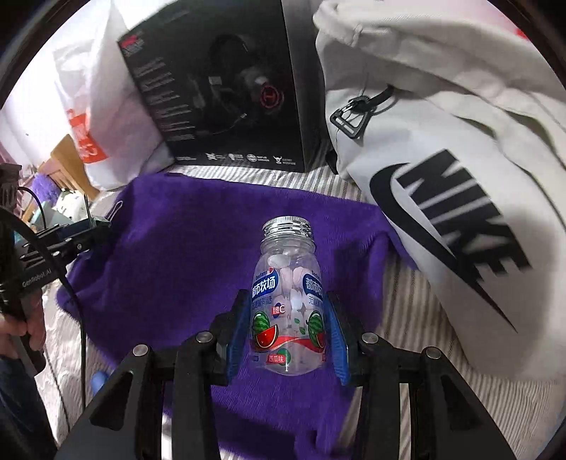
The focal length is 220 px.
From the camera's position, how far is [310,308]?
0.304 feet

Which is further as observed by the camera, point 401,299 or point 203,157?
point 203,157

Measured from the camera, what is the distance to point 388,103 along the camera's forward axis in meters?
0.125

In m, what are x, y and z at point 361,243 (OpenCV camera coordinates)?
(0.057, 0.002, 0.162)

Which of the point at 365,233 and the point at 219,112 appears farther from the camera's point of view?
the point at 219,112

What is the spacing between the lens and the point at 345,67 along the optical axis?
120 millimetres

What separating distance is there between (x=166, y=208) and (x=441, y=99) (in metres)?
0.299

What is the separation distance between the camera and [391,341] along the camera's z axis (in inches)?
5.66

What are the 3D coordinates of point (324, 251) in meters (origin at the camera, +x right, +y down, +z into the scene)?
(0.031, 0.009, 0.183)

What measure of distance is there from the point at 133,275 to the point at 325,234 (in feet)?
0.708

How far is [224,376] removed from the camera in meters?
0.061

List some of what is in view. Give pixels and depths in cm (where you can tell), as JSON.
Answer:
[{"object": "clear candy bottle", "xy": [287, 294]}, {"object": "towel", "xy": [177, 254], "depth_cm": 20.8}]

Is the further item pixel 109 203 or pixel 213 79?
pixel 109 203

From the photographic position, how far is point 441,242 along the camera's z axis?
10.9 centimetres

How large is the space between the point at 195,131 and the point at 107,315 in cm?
25.1

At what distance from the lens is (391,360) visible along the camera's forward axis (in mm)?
61

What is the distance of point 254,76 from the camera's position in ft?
0.511
